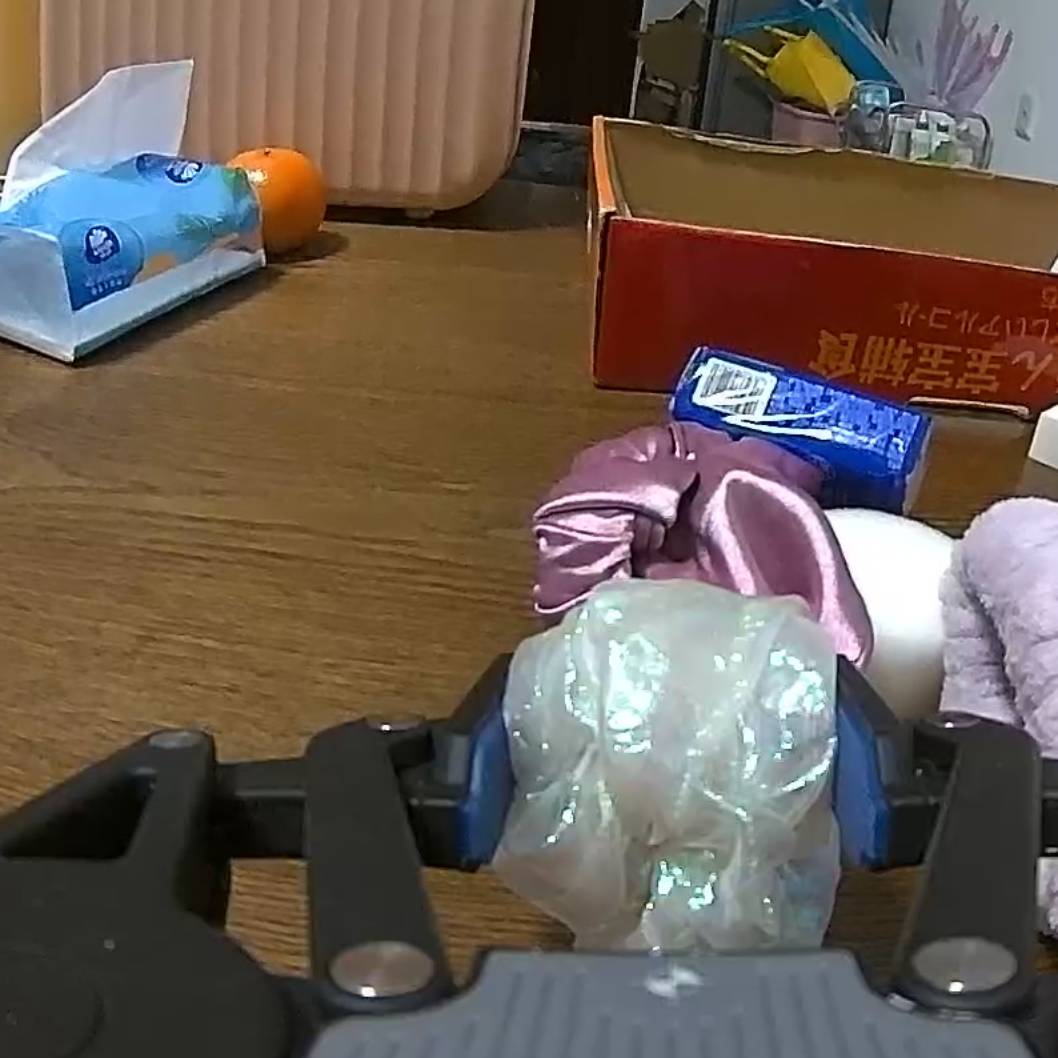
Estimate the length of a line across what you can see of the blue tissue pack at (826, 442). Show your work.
Physical size ≈ 7.6 cm
Endpoints: (672, 392), (919, 473)
Size in pixels = √((919 − 672)² + (473 − 392)²) = 260 px
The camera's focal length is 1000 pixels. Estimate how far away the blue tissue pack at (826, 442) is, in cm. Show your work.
Distance from the camera = focal length × physical size ÷ size in pixels = 1000 × 7.6 ÷ 260 = 29.2 cm
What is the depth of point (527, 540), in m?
0.30
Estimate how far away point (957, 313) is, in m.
0.39
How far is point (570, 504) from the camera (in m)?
0.21
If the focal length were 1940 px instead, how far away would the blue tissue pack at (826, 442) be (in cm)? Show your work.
Distance from the camera = focal length × physical size ÷ size in pixels = 1940 × 7.6 ÷ 260 = 56.7 cm
